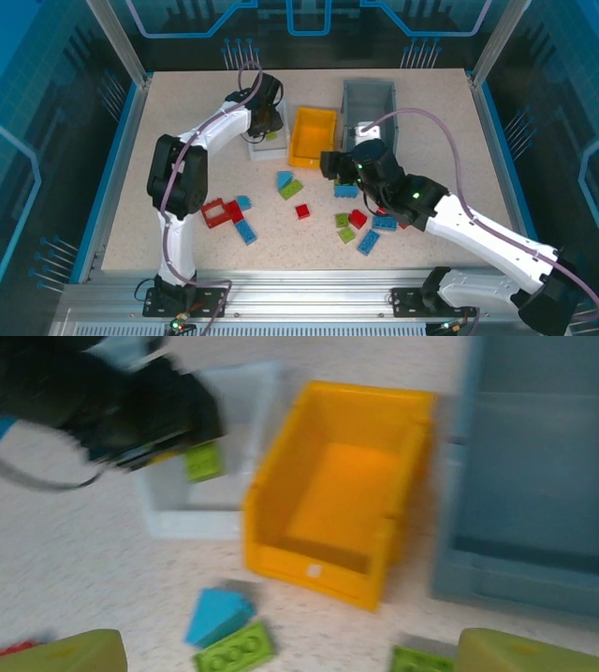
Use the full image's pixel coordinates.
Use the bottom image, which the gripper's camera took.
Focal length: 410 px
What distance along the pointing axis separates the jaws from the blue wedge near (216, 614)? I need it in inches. 7.5 inches along the approach axis.
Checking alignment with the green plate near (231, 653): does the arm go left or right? I'm going with left.
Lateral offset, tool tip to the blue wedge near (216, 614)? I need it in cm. Approximately 5.7 centimetres left.
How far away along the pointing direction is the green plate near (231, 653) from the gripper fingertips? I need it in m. 0.180 metres from the fingertips.
